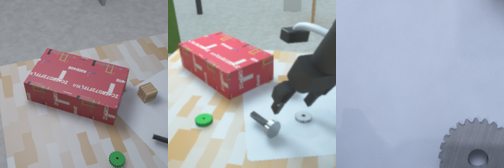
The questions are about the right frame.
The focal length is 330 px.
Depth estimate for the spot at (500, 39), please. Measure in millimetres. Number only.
167
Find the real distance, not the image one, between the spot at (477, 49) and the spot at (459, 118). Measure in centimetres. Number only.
3.6
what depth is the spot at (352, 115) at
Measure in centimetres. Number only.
17.8
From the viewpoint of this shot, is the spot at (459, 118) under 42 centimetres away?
Yes
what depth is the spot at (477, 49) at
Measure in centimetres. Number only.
16.9
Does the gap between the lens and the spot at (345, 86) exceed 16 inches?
No
